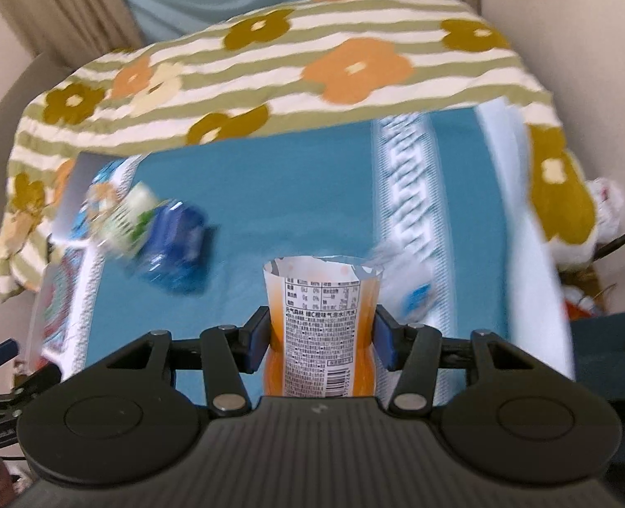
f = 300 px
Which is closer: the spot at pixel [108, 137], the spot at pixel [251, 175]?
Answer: The spot at pixel [251, 175]
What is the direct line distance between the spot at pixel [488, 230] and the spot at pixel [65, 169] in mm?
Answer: 1255 millimetres
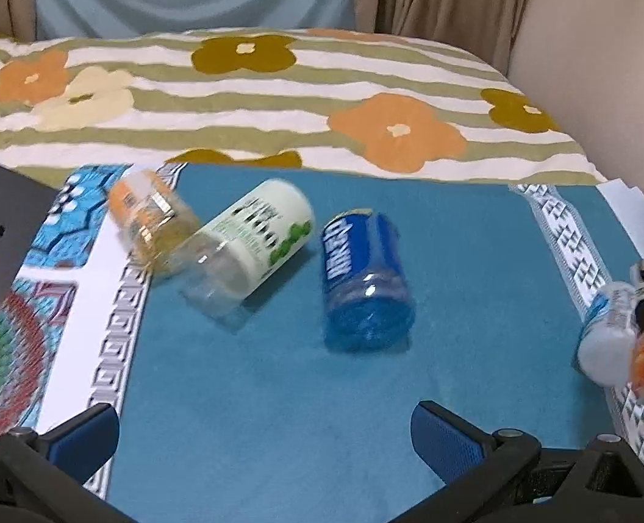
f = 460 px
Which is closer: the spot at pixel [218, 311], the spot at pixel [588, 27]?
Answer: The spot at pixel [218, 311]
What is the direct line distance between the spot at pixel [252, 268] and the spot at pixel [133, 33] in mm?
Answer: 1490 millimetres
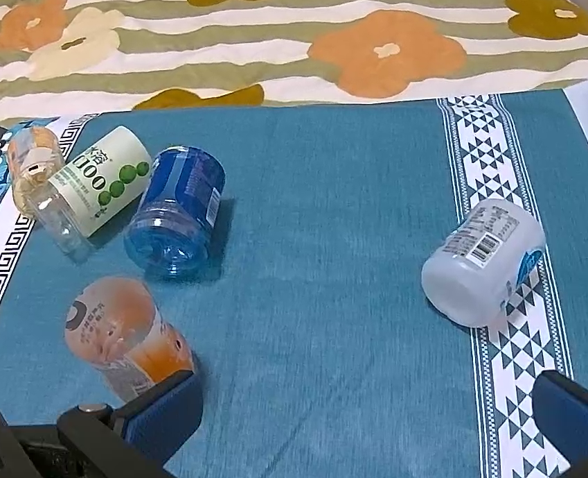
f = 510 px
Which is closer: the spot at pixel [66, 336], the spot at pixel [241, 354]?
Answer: The spot at pixel [66, 336]
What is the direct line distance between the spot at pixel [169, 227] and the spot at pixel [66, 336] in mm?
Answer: 111 millimetres
